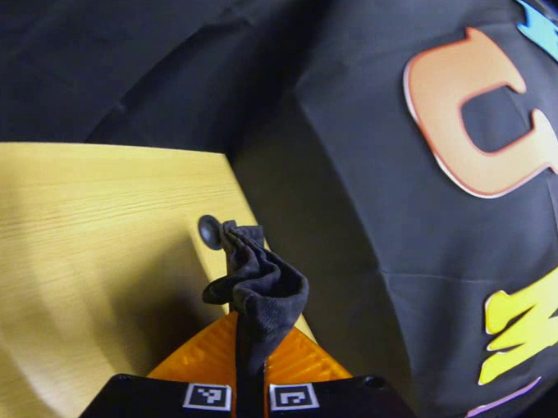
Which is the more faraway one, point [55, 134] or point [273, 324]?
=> Point [55, 134].
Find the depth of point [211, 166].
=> About 45.3 cm.
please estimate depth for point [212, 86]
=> About 45.7 cm.
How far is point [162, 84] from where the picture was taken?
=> About 44.5 cm.
